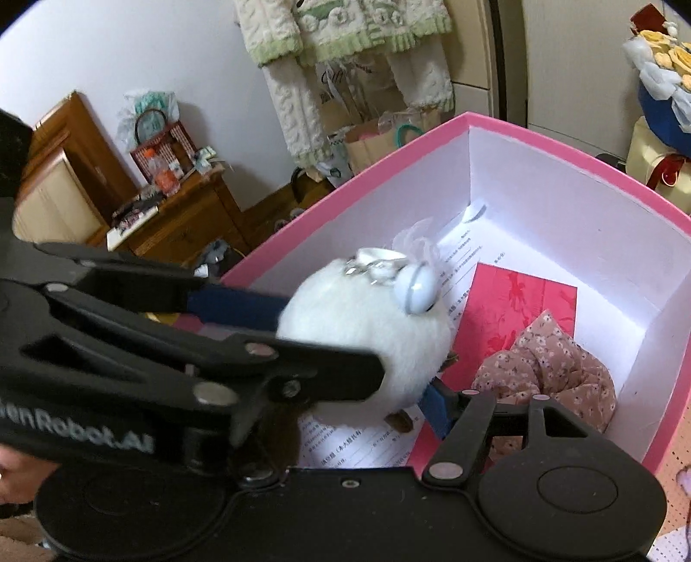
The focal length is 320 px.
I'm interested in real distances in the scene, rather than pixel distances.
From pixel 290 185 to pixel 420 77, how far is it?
0.890 m

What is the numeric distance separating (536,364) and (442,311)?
0.280 feet

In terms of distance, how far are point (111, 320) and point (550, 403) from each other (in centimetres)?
12.3

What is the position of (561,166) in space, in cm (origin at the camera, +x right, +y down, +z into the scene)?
(14.6, -9.6, 17.2)

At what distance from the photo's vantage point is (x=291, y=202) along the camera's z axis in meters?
1.568

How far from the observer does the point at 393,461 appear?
0.189 metres

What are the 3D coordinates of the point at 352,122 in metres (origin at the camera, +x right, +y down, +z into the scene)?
(0.008, -0.792, 1.229)

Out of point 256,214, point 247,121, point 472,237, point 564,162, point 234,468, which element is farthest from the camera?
point 256,214

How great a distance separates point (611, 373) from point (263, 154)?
1.498 m

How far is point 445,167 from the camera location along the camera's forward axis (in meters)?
0.229

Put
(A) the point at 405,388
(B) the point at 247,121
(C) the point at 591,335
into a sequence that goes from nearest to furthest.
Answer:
(A) the point at 405,388, (C) the point at 591,335, (B) the point at 247,121

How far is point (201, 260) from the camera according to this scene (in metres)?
0.997

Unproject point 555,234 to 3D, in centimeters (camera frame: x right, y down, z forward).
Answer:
(16.5, -5.7, 21.7)

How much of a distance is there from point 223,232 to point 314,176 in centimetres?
52.5

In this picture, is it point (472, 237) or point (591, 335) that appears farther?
point (472, 237)

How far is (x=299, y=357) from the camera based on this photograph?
0.283ft

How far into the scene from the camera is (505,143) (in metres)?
0.200

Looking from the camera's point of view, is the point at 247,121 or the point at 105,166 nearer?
the point at 105,166

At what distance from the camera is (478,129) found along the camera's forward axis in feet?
0.691

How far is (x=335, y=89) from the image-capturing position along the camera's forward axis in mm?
1132

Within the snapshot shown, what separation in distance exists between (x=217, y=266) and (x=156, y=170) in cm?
38.5

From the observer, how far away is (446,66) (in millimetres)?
801

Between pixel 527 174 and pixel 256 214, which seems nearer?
pixel 527 174
